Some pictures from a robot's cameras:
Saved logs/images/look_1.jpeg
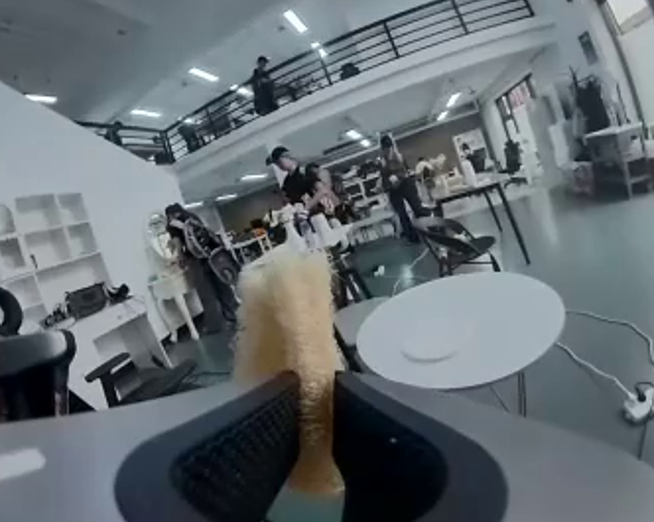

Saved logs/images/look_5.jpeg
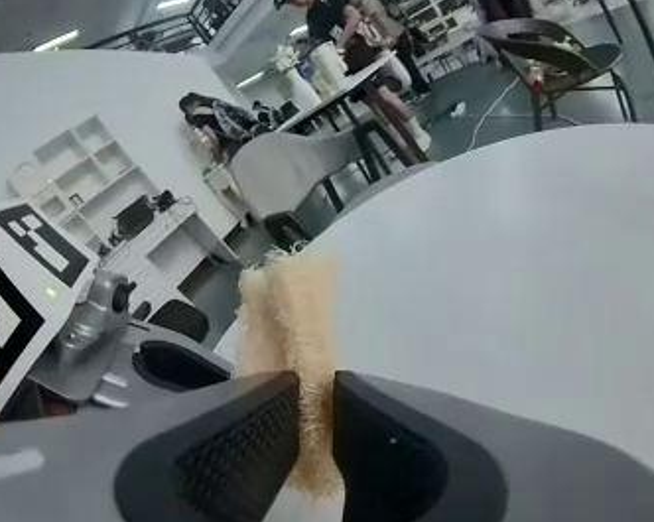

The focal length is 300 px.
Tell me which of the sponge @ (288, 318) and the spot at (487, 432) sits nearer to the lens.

The spot at (487, 432).

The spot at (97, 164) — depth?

7.3 feet.

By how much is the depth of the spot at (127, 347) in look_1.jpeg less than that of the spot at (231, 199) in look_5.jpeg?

2.6 feet.

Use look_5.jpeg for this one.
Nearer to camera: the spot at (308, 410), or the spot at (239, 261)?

The spot at (308, 410).

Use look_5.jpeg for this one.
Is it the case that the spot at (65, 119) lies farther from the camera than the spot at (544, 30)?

Yep.

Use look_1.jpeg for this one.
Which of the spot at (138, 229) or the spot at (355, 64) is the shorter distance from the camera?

The spot at (138, 229).

